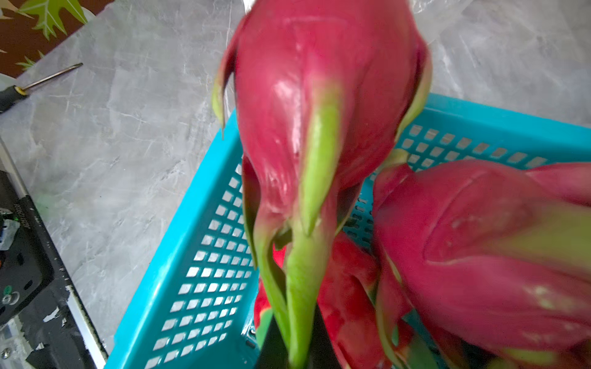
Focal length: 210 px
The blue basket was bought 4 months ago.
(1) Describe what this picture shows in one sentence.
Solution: Pink dragon fruits with green tips are in and above a blue plastic basket on a grey marbled surface, with a screwdriver and part of a dark device at the left.
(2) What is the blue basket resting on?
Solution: The blue basket is resting on a grey marbled surface.
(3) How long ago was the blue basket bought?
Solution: 4 months ago
(4) Judging from the image, how far is the dragon fruit at (319,95) from the spot at pixel (434,263)?
Solution: 0.089 meters.
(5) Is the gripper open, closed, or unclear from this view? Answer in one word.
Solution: Unclear
